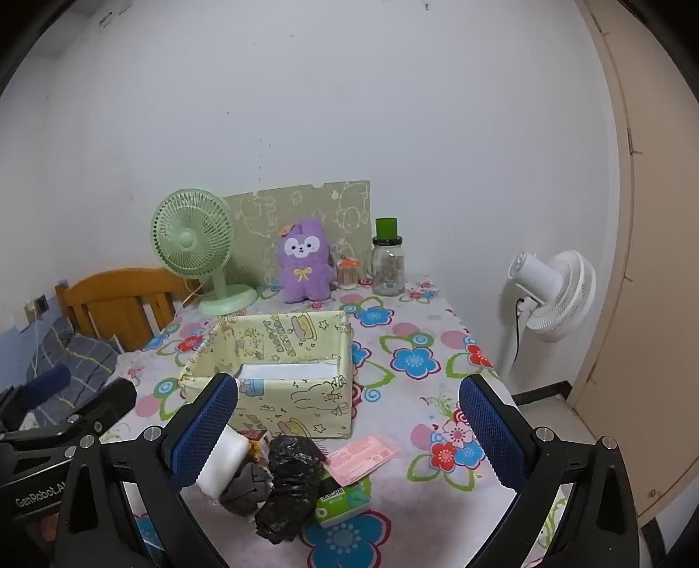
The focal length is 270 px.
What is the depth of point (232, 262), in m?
0.765
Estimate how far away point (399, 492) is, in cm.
21.8
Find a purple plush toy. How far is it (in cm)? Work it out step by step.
Position in the image: (306, 275)
Opposite edges: (278, 261), (328, 258)
Apparent span = √((328 − 278)² + (261 − 258)²) = 50 px
True span ≈ 12.8 cm
Depth = focal length × true span / apparent span = 270 × 12.8 / 50 = 69.1 cm
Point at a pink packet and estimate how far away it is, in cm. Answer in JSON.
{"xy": [355, 460], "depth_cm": 23.6}
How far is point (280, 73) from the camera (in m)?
0.538
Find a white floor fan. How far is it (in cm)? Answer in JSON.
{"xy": [559, 289], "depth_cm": 58.0}
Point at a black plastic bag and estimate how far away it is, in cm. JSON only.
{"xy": [295, 458], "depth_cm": 20.7}
